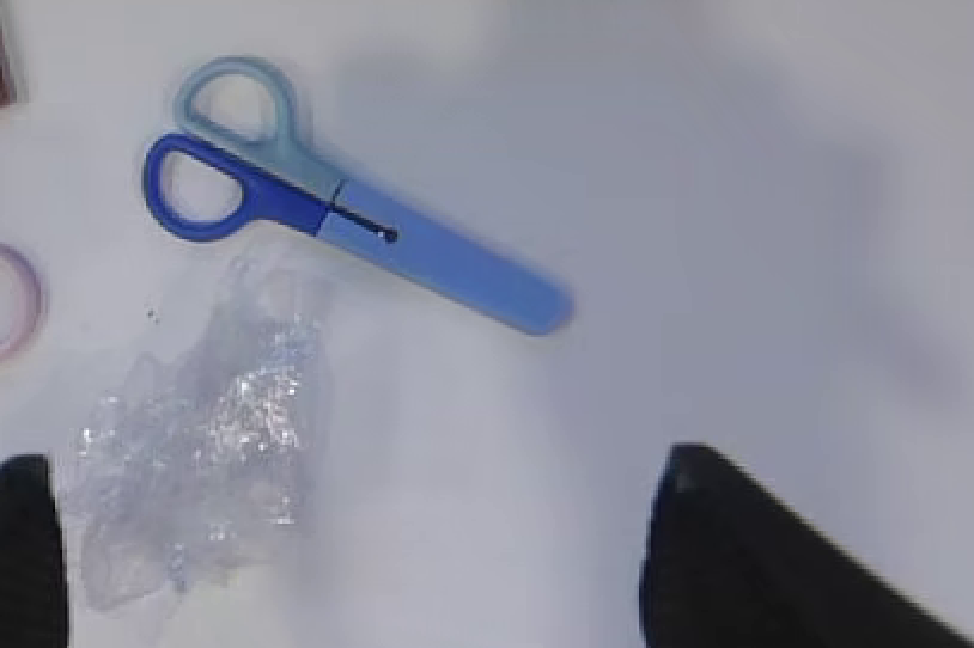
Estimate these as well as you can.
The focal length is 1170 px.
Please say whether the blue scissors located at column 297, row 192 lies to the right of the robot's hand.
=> no
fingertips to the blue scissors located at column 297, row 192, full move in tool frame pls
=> 1.0 cm to the left, 4.8 cm down, 19.7 cm forward
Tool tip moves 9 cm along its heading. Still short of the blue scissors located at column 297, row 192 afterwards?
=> yes
